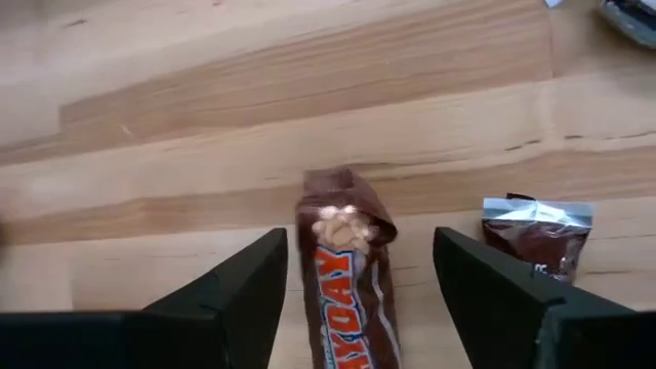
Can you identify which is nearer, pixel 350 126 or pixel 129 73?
pixel 350 126

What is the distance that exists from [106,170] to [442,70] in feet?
0.538

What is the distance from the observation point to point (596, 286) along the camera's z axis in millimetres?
114

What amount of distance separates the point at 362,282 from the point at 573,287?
5.4cm

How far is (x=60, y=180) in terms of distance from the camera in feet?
0.564

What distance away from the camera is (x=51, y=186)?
0.569 ft

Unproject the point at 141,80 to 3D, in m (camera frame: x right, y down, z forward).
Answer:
(-0.093, -0.050, 0.159)

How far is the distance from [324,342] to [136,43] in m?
0.159

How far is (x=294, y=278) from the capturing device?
0.466 ft

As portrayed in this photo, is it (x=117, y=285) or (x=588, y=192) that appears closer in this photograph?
(x=588, y=192)

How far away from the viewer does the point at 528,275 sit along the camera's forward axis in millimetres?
71

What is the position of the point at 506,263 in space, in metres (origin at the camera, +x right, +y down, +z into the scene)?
(0.040, 0.019, 0.078)

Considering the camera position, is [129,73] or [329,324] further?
[129,73]

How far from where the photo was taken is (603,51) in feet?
0.369

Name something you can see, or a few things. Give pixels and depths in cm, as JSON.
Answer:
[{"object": "smaller dark sweet", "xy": [538, 236], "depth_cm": 11.1}, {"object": "loose maroon-brown candy bar", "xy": [346, 277], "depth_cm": 10.0}]

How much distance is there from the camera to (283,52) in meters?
0.141

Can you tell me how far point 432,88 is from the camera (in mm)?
126
